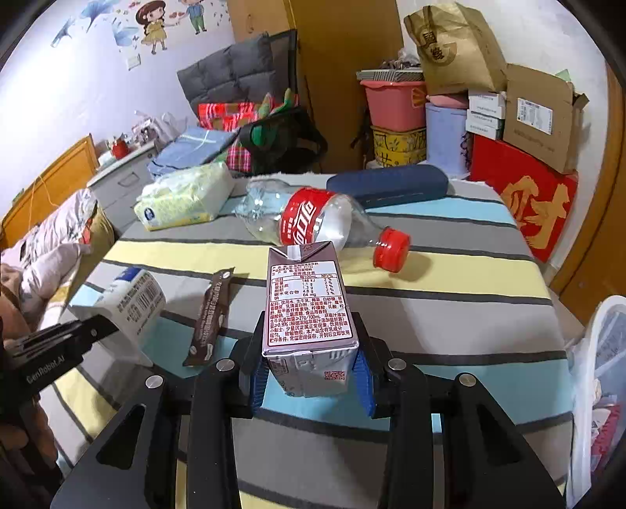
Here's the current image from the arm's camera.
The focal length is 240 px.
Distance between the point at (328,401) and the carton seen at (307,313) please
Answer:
7 centimeters
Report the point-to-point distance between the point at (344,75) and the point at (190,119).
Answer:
88 centimeters
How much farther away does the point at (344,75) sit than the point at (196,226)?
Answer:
42 centimeters
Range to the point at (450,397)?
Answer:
6 centimeters
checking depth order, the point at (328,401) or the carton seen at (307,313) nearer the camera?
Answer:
the carton seen at (307,313)
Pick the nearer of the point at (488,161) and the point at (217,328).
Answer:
the point at (217,328)
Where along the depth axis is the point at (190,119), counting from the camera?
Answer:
107 centimeters
